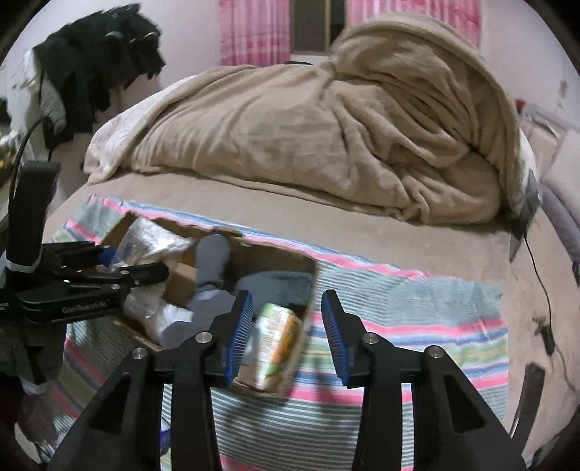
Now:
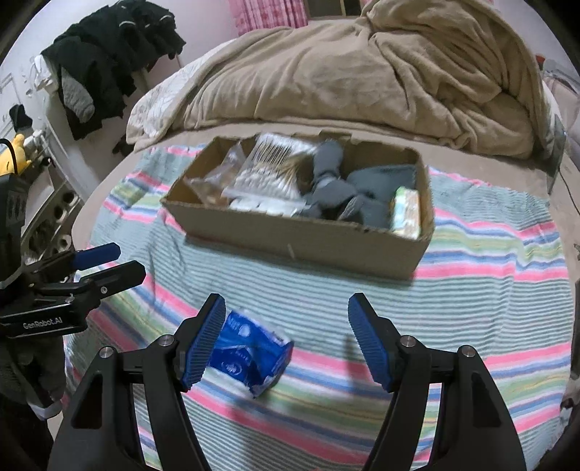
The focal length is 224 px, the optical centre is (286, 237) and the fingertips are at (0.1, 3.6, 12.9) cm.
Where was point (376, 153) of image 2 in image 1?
[273, 257]
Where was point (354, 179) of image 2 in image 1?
[245, 287]
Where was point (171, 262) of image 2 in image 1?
[87, 333]
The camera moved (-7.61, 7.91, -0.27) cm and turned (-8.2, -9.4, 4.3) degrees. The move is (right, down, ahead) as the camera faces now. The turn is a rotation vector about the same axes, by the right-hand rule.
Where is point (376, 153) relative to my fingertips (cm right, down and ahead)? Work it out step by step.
Match in image 1: (273, 257)
Lens distortion: too large to triangulate
Depth ≈ 21.2 cm
Right of the camera ≈ 9.6 cm
Down from the camera ≈ -8.9 cm
Offset = (right, down, depth) − fingertips = (9.6, -8.9, 21.2) − (0.1, 3.6, 12.9) = (9.5, -12.5, 8.3) cm
Between the fingers? no
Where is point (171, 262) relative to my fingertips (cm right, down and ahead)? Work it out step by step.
Match in image 1: (87, 333)
Lens distortion: too large to triangulate
Depth ≈ 23.1 cm
Right of the camera ≈ -13.2 cm
Down from the camera ≈ 2.9 cm
Offset = (right, down, depth) − fingertips = (-13.2, 2.9, 23.1) − (0.1, 3.6, 12.9) = (-13.3, -0.7, 10.2) cm
Between the fingers? no
